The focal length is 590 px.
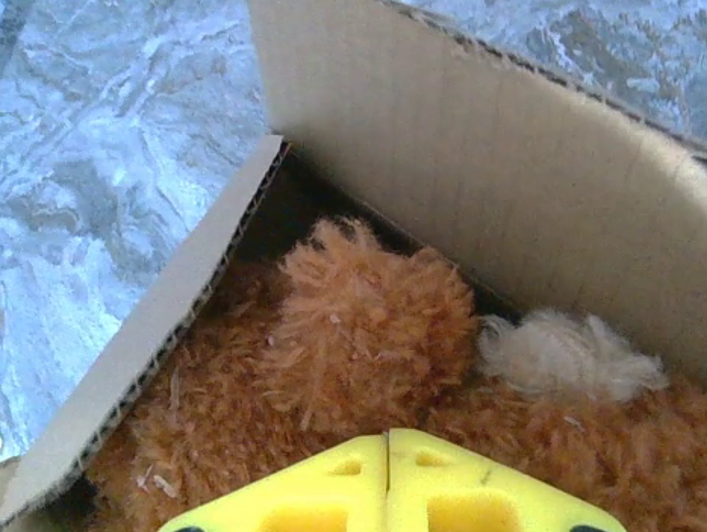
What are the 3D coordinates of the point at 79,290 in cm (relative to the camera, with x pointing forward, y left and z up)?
(43.1, 19.6, -1.7)

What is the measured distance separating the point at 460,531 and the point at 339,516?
0.015 metres

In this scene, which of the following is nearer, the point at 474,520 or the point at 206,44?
the point at 474,520

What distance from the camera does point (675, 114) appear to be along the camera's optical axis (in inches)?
11.49

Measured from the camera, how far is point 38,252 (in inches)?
18.01

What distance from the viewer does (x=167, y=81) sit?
1.457ft

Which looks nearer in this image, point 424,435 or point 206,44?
point 424,435

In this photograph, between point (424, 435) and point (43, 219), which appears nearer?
point (424, 435)

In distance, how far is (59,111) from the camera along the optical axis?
48.6 centimetres

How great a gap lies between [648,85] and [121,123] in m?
0.366

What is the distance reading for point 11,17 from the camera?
1.911 ft

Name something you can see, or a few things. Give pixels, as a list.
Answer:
- brown toy [350, 359]

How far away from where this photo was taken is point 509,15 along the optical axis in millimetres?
342

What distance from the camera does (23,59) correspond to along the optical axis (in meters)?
0.521

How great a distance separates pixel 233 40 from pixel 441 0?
0.156 m

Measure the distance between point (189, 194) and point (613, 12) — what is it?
0.289m

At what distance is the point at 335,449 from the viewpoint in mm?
85

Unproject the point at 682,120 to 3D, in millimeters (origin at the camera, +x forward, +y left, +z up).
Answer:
(290, -168, 74)
